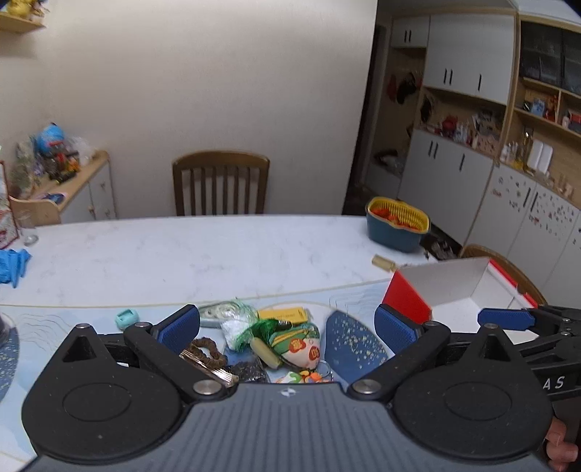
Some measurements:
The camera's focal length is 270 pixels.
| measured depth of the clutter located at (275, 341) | 13.2 inches. |
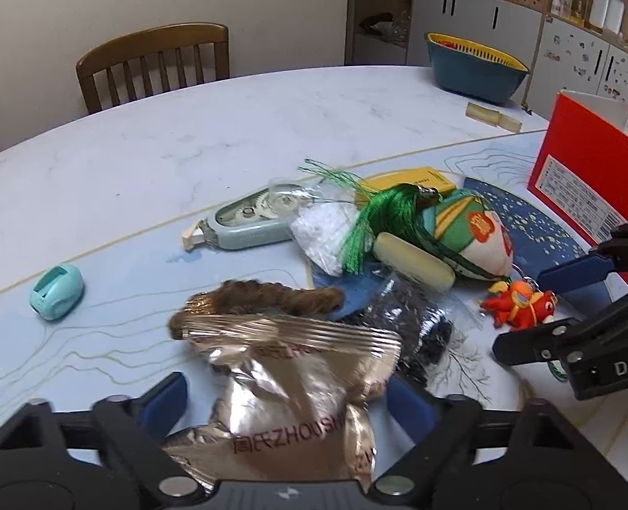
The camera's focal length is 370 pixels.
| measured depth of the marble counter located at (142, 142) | 13.9 inches. |
